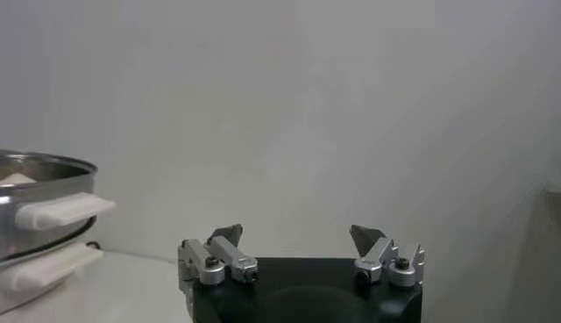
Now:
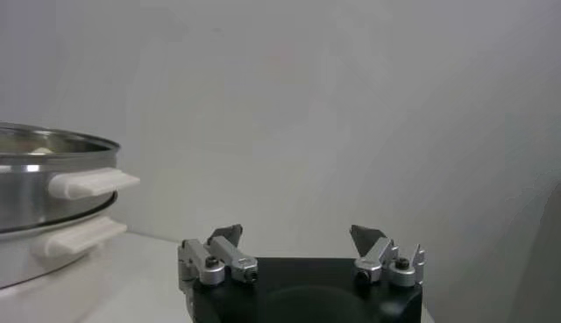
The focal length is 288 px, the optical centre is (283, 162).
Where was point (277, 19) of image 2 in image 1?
[255, 33]
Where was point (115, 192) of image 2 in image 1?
[92, 217]
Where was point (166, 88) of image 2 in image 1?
[146, 104]
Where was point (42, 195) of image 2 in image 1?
[11, 226]
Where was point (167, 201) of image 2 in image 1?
[152, 218]
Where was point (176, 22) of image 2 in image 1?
[155, 38]
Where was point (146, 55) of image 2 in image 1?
[126, 72]
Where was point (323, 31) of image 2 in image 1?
[300, 43]
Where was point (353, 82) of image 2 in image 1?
[333, 93]
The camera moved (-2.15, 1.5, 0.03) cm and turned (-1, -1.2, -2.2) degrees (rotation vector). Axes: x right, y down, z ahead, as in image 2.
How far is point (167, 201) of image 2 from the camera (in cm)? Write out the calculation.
Same point in image 1: (152, 218)
Lens distortion: small
With the camera's turn undone = (152, 218) rotated by (1, 1.2, 2.2) degrees = (158, 207)
Disparity in x = 158 - 167 = -9 px, too small to triangulate
Estimated depth ~ 63.1 cm
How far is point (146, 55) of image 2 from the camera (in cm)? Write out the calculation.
Same point in image 1: (126, 72)
Lens distortion: small
With the camera's turn undone = (126, 72) rotated by (1, 1.2, 2.2) degrees = (136, 62)
Disparity in x = 136 - 146 = -10 px
Pixels from centre = 136 - 283 = -147 px
Depth = (focal length * move right - pixels from centre * move ahead) / disparity = (288 * (-2.15) - (-147) * 0.03) / (-10) = (-619.2 - (-4.41)) / (-10) = -614.79 / (-10) = 61.5 cm
